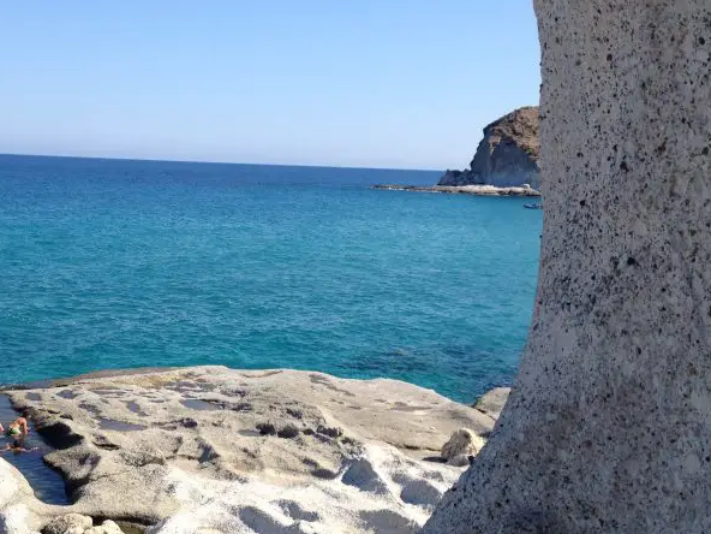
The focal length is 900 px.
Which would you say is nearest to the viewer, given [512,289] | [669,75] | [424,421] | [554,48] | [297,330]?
[669,75]

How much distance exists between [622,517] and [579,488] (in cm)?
18

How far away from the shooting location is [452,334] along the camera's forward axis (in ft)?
73.4

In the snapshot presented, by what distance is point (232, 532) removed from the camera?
287 inches

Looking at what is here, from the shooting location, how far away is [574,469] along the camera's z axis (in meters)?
3.37

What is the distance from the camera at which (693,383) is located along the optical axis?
3.02 m

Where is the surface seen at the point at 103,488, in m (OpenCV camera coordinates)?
(-2.54, 2.24, 8.98)

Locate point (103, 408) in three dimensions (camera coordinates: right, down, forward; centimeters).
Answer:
(-345, 194, 1219)

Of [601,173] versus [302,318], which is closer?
[601,173]

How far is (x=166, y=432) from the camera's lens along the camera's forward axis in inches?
431

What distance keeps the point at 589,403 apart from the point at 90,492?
679 cm

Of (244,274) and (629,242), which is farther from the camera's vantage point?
(244,274)

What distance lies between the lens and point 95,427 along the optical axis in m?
11.2

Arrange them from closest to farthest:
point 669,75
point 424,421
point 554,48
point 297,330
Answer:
point 669,75 → point 554,48 → point 424,421 → point 297,330

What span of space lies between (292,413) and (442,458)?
236cm

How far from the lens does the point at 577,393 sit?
3.42 meters

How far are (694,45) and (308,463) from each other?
7.90m

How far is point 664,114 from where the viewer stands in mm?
3177

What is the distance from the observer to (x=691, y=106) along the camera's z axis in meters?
3.08

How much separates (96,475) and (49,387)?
189 inches

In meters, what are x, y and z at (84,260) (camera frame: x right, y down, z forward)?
(-10.21, -0.25, 33.50)

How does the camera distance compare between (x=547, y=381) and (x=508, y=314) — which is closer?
(x=547, y=381)

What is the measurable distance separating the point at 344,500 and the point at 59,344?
512 inches
